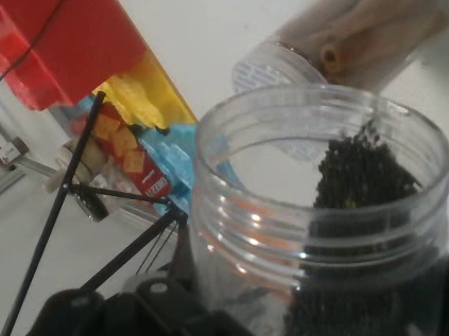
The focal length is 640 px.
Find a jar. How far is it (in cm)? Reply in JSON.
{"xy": [357, 36], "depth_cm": 32.8}
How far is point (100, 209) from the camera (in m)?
1.170
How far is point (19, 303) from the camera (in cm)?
105.2
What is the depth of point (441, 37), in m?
0.382
